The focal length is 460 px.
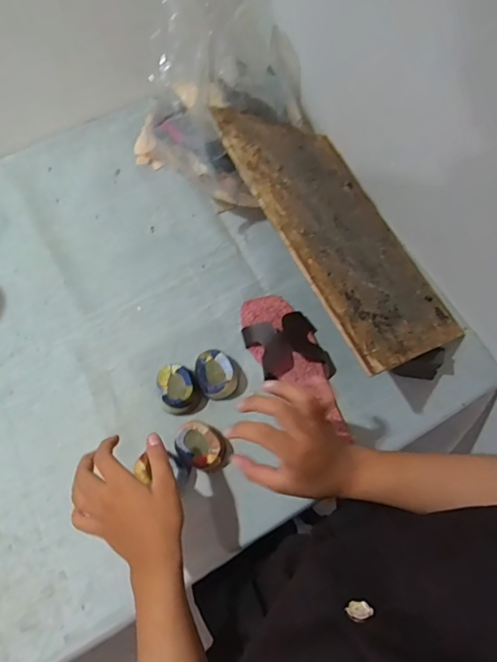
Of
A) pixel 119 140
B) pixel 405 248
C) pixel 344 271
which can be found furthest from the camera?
pixel 119 140

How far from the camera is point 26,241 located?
67.6cm

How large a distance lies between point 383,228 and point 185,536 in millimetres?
495

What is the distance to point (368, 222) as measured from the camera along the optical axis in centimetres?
64.1

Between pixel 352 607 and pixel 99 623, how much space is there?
0.371 meters

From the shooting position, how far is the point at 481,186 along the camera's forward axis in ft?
1.494

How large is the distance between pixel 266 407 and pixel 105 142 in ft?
1.844

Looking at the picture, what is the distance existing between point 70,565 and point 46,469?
0.377 feet

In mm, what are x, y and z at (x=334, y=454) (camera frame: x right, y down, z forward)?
(79, 113, 417)

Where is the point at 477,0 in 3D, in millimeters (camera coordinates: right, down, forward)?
(176, -255, 351)

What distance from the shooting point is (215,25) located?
592 mm

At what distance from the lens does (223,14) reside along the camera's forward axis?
0.587 metres

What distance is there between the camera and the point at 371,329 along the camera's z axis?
483 millimetres

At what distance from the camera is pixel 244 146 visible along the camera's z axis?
1.775 feet

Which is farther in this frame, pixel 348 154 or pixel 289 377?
pixel 348 154

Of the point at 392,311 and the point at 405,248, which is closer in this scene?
the point at 392,311

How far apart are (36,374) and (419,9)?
0.593m

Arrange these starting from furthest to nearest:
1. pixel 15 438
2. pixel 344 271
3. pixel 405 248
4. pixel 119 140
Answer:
1. pixel 119 140
2. pixel 405 248
3. pixel 15 438
4. pixel 344 271

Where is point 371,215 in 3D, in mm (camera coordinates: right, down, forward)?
(178, -167, 663)

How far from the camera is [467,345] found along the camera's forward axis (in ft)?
2.027

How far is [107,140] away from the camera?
74.0 cm

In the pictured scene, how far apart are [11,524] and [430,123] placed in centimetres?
65.9
